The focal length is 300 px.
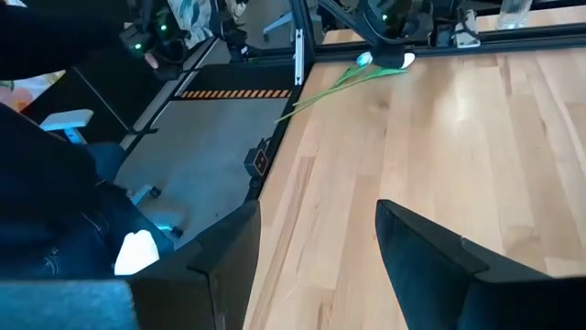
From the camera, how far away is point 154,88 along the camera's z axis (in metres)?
3.031

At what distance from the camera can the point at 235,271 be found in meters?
0.071

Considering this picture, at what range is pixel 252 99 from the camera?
8.210 ft

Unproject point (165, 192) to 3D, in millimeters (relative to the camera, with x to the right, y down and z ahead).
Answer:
(-855, 198, 2015)

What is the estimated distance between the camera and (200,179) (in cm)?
201.7

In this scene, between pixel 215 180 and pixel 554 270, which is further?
pixel 215 180

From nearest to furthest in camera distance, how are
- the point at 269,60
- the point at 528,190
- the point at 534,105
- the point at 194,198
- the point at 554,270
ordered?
the point at 554,270 < the point at 528,190 < the point at 534,105 < the point at 269,60 < the point at 194,198

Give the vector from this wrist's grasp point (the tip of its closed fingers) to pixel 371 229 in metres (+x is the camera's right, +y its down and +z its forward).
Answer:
(0.128, 0.096, 0.408)

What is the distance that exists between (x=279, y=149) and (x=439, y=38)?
20.10 inches

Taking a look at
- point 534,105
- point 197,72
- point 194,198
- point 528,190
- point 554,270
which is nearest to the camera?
point 554,270

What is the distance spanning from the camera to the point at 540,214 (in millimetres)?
462

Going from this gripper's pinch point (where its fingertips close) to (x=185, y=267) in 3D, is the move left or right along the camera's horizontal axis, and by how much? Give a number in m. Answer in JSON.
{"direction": "left", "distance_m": 0.032}

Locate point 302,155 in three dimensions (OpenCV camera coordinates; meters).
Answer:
(0.025, -0.019, 0.680)

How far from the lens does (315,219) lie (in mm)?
559

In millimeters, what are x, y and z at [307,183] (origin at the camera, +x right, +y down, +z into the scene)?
(33, 42, 623)

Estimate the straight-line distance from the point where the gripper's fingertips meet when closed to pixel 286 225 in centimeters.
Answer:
47.0

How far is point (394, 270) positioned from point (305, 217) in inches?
18.82

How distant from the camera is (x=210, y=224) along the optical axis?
1.737m

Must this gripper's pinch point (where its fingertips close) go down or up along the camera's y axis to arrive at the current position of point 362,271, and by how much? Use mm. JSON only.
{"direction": "down", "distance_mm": 153}

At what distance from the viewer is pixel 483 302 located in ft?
0.189

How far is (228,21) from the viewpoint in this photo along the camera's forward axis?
2.979ft

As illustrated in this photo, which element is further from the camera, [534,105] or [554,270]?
[534,105]

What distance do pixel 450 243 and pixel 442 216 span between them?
1.590 feet

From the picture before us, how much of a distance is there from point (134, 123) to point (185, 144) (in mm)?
783

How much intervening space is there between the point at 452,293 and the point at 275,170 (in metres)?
0.608

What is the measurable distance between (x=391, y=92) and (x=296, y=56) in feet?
0.964

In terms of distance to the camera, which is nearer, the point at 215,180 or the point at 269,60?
the point at 269,60
